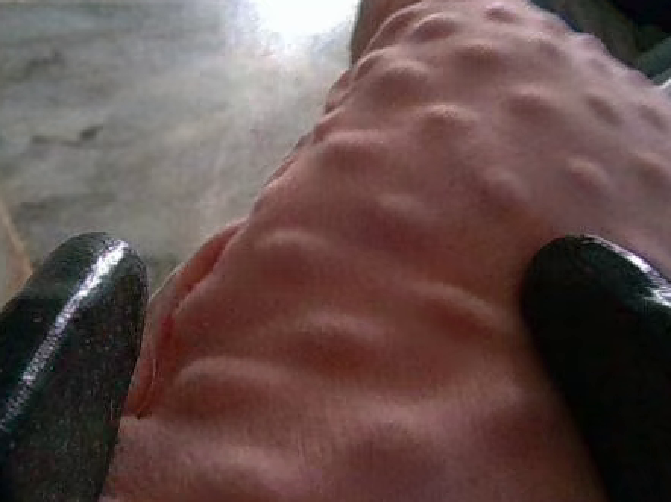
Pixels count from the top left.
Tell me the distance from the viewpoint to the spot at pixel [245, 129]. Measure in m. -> 0.656
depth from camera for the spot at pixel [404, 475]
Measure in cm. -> 8.2
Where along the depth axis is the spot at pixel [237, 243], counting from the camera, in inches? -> 4.0
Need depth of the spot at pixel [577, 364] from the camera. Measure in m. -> 0.086
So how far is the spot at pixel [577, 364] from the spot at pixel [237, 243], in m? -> 0.054
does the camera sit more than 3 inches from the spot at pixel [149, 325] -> yes
